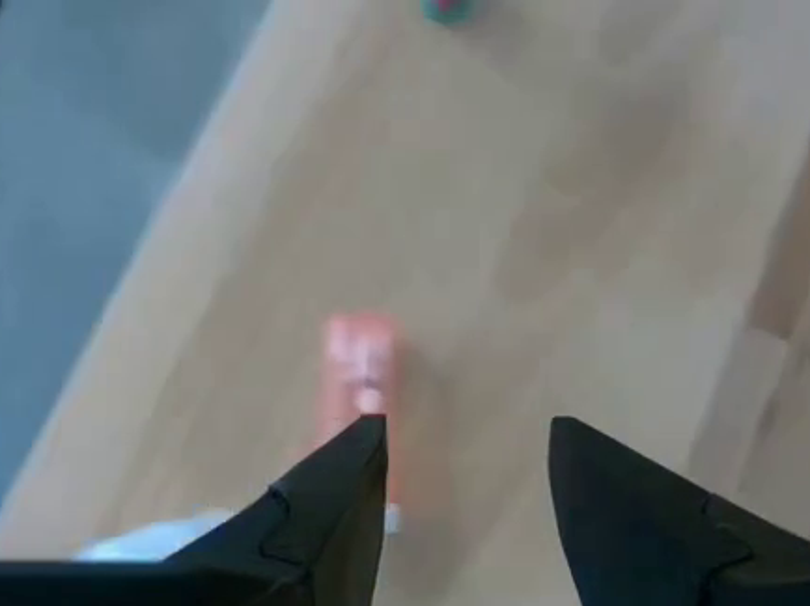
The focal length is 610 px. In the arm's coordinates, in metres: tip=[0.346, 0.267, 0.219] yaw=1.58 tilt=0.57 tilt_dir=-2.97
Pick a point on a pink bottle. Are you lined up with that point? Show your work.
Pink bottle: at (364, 370)
Where the gripper would land: (484, 457)
Error right in the picture ≈ -0.039 m
Error up in the picture ≈ 0.028 m
Picture right, in the arm's axes = (cos(yaw), sin(yaw)) = (cos(1.58), sin(1.58)) = (-0.009, 1.000)
Picture up, in the arm's axes = (-sin(yaw), cos(yaw)) = (-1.000, -0.009)
Move = error right × picture right + error up × picture up = -0.039 × (-0.009, 1.000) + 0.028 × (-1.000, -0.009) = (-0.028, -0.039) m
Goal = tip + move = (0.346, 0.267) + (-0.028, -0.039) = (0.318, 0.228) m
Distance to move = √((-0.028)² + (-0.039)²) = 0.048 m
Lined up (within 0.02 m)? 0.048 ≥ 0.02, so no
